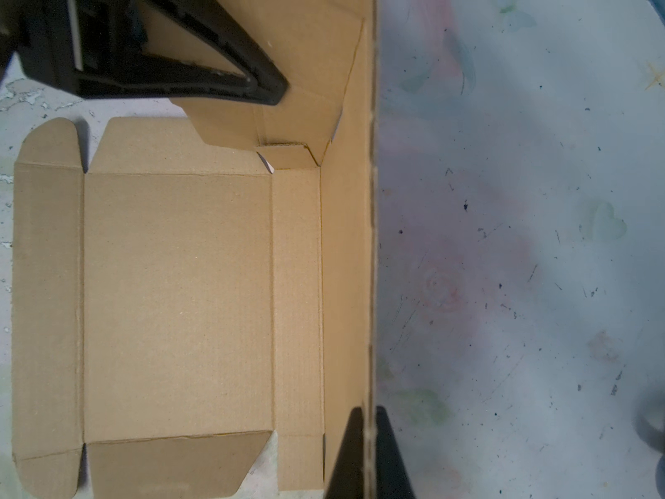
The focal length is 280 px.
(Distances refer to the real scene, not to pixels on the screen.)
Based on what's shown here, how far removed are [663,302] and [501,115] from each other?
0.702 feet

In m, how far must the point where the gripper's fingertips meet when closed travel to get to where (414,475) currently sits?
0.18

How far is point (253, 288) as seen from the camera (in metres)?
0.23

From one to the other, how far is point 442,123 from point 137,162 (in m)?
0.25

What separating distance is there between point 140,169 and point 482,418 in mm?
331

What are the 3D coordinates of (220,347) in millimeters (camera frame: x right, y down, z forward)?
(-84, 71, 226)

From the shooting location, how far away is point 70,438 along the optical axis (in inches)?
8.83

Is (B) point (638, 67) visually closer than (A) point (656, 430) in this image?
No

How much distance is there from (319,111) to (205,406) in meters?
0.21

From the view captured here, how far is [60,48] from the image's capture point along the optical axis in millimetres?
109

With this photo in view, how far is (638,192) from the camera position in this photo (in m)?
0.22

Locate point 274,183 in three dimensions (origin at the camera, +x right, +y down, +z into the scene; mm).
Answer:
(-44, -48, 233)

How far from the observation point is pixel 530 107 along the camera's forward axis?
23.4 cm

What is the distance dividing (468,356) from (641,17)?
33.2cm

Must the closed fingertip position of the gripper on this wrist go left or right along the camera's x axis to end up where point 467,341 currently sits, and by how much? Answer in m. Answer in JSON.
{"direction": "right", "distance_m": 0.104}

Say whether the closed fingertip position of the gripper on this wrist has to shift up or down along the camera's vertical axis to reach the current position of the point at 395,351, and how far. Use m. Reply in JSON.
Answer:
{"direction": "down", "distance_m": 0.025}

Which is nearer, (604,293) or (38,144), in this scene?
(604,293)

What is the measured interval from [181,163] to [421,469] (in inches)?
11.72

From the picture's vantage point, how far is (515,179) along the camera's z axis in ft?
0.75

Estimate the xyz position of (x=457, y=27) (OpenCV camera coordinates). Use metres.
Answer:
(0.111, -0.181, 0.241)

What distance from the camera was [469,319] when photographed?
22.3 cm

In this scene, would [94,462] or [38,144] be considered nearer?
[94,462]

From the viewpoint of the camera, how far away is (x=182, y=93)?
0.14 meters

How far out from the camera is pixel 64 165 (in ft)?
0.79

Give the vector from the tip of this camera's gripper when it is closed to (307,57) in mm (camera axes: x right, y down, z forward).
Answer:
(-20, -130, 32)
